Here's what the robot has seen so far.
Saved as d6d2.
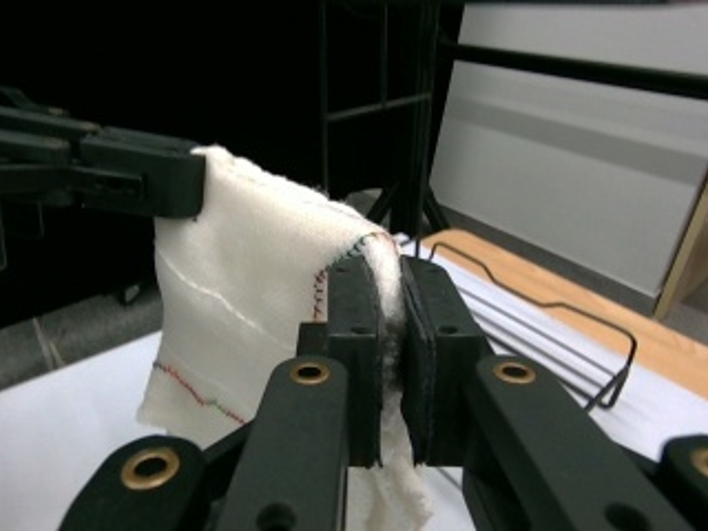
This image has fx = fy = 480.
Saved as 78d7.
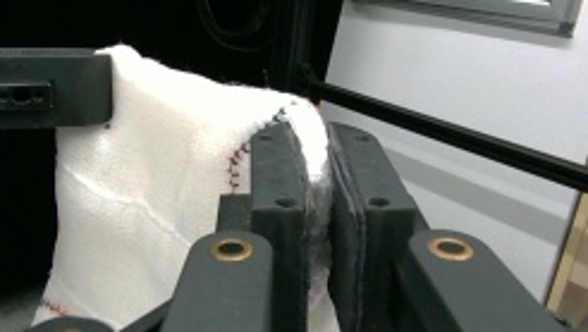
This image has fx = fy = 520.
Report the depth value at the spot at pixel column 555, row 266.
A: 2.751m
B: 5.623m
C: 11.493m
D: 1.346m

D

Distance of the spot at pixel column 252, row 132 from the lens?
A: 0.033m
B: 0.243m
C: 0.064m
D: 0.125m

D

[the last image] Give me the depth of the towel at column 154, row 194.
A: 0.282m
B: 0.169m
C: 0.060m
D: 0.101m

B

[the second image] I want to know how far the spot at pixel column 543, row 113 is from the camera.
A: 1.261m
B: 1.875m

A

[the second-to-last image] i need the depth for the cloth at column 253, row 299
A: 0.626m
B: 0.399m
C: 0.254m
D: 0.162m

D

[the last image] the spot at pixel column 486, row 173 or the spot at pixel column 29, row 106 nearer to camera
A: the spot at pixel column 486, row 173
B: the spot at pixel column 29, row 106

B

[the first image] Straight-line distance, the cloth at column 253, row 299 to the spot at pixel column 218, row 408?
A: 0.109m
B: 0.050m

B

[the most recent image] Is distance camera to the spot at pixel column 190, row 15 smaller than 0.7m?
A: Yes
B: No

B

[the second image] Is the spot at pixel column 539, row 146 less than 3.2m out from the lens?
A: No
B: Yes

B

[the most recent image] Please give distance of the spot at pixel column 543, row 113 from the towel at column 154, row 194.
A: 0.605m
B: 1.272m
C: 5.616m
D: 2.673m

B

